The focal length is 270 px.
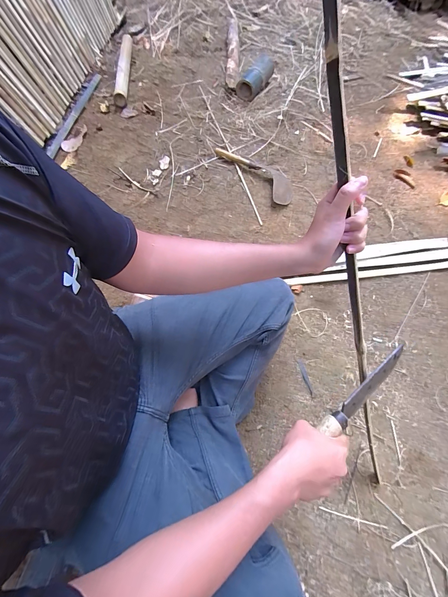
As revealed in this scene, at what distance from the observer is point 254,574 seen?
14.67 inches

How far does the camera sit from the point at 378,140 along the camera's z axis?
4.022ft

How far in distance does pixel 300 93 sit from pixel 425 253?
995mm

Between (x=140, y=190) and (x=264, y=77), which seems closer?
(x=140, y=190)

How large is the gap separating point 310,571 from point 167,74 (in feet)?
6.564

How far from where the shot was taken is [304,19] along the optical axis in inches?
62.97

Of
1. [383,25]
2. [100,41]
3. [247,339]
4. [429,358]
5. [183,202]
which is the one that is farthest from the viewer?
[383,25]

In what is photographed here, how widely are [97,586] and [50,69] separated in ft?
5.578

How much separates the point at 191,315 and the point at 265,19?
211.7cm

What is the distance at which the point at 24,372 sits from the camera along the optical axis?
0.205 meters

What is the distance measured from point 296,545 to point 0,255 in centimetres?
77.6

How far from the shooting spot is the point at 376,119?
1.288 metres

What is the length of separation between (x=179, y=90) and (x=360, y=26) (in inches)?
54.31

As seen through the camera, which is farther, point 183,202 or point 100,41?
point 100,41

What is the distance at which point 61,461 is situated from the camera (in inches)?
9.40

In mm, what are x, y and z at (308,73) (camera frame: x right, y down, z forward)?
(436, -1162, 1395)

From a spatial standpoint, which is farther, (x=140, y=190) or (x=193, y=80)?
(x=193, y=80)

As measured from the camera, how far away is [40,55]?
1149 millimetres

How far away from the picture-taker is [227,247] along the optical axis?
1.353 ft

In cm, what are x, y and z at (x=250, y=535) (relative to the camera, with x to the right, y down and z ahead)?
(3.1, 27.6, 31.4)

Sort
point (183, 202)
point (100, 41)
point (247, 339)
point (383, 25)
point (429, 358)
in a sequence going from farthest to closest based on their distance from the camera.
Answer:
point (383, 25)
point (100, 41)
point (183, 202)
point (429, 358)
point (247, 339)

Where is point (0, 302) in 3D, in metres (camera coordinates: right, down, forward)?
(-0.161, 0.003, 0.195)

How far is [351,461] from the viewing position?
0.674 m
